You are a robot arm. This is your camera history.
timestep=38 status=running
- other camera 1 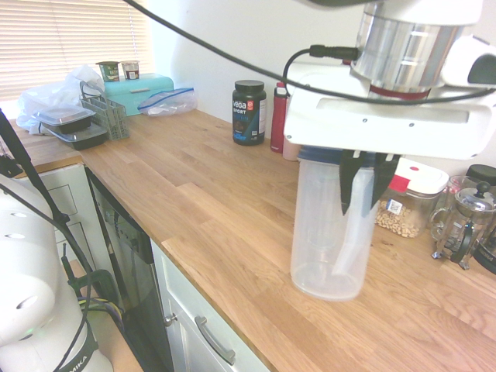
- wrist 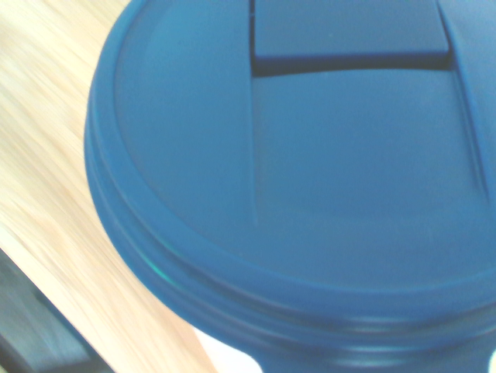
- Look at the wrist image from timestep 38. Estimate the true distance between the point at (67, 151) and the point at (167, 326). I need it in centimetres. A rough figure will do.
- Approx. 19 centimetres
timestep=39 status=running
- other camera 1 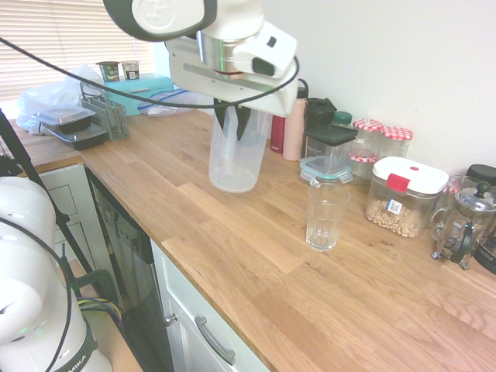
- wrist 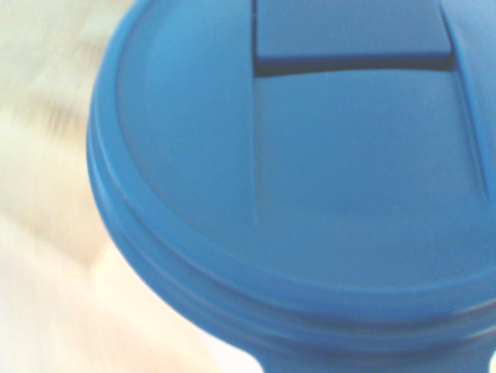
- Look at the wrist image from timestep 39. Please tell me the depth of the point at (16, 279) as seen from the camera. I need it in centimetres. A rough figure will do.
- Approx. 47 centimetres
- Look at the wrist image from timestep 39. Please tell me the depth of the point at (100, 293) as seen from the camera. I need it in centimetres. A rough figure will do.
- Approx. 44 centimetres
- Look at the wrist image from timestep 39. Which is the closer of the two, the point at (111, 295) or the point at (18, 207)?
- The point at (111, 295)
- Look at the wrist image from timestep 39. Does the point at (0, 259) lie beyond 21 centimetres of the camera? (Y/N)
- Y
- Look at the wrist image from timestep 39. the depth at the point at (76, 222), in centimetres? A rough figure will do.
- Approx. 49 centimetres
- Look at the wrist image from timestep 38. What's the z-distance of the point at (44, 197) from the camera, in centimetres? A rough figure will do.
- Approx. 44 centimetres
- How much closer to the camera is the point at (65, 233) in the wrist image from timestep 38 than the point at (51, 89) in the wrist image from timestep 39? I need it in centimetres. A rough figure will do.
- 17 centimetres
